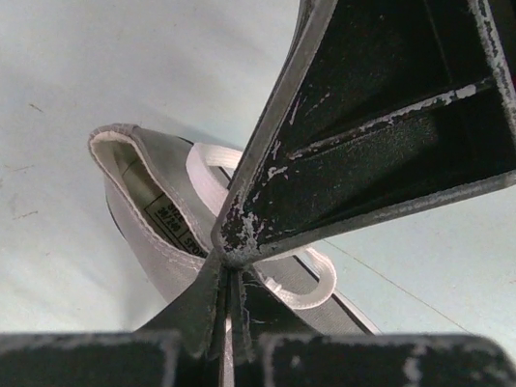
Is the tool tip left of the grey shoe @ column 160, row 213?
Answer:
no
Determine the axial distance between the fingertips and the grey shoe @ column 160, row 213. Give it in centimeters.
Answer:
3.6
